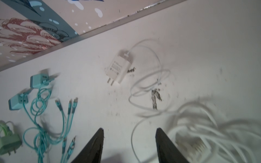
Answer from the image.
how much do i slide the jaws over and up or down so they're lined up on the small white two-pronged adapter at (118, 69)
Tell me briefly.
The move is 1.0 inches to the left and 0.2 inches up.
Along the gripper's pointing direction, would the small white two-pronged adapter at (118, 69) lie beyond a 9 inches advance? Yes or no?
no
